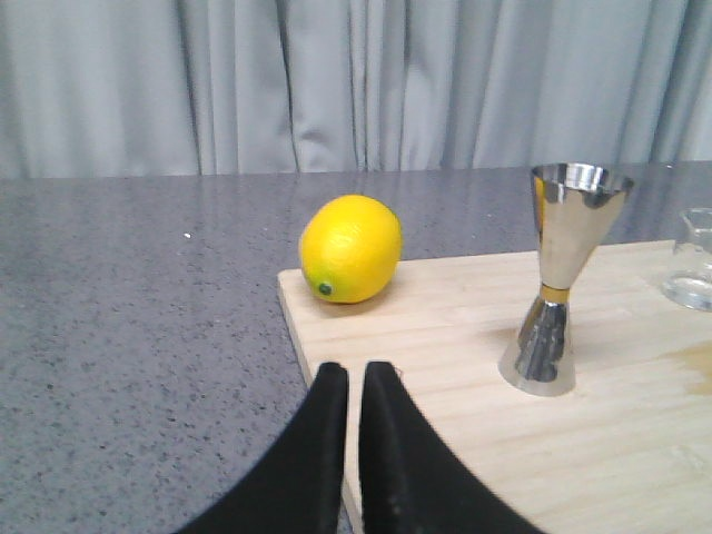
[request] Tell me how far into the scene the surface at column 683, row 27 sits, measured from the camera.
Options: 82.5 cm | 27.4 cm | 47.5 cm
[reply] 82.5 cm
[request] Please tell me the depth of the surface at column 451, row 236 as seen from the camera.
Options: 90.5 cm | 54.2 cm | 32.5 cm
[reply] 54.2 cm
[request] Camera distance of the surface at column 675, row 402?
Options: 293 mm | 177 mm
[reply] 293 mm
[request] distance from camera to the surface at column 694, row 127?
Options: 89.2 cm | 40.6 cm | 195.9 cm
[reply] 89.2 cm
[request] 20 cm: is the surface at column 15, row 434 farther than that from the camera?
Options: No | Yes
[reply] Yes
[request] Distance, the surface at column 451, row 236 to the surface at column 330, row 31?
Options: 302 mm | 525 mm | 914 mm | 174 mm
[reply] 302 mm
